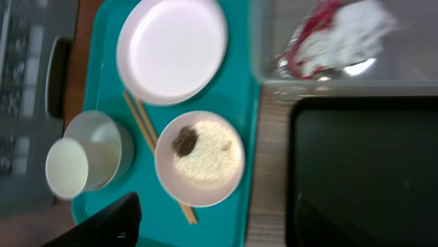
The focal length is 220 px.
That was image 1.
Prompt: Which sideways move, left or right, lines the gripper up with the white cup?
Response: Left

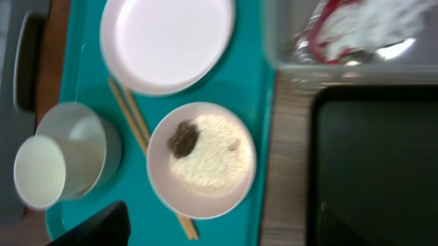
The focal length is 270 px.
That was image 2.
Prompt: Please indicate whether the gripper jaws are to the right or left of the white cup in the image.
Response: Right

